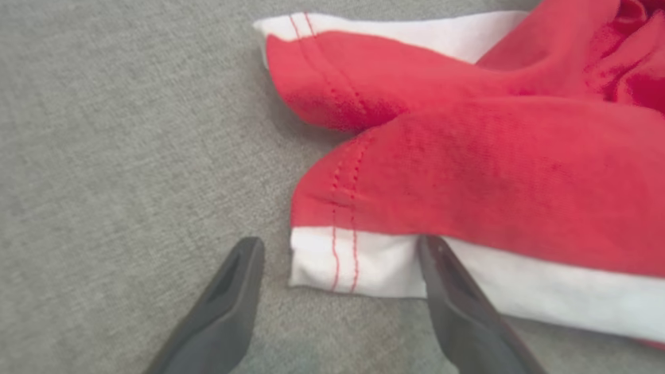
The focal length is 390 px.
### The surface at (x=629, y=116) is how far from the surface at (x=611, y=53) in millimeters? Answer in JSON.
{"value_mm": 64}

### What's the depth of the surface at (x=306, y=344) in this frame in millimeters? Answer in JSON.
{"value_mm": 94}

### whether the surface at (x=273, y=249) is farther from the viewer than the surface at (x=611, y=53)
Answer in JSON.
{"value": false}

